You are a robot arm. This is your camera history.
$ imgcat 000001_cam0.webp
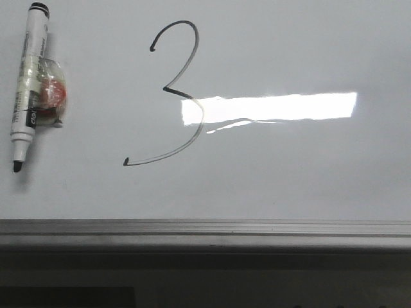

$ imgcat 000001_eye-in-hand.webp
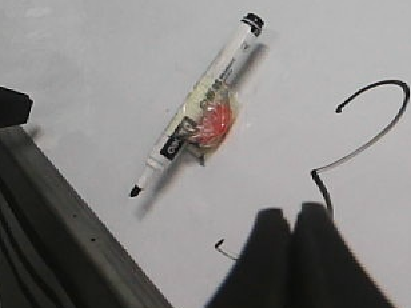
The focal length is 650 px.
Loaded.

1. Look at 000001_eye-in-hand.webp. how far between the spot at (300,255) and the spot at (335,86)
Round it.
The actual distance between the spot at (300,255) and the spot at (335,86) is close to 29 cm.
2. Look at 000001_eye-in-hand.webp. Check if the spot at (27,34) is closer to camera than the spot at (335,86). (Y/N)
N
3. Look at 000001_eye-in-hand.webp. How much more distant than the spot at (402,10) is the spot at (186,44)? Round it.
The offset in depth of the spot at (186,44) relative to the spot at (402,10) is 13 cm.
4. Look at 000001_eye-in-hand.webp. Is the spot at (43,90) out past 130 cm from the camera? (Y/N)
N
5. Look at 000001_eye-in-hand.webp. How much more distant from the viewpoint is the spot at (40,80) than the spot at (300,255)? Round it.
The spot at (40,80) is farther from the camera than the spot at (300,255) by 53 cm.
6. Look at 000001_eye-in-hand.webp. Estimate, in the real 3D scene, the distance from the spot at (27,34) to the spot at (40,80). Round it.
Measured point to point, the spot at (27,34) and the spot at (40,80) are 10 cm apart.
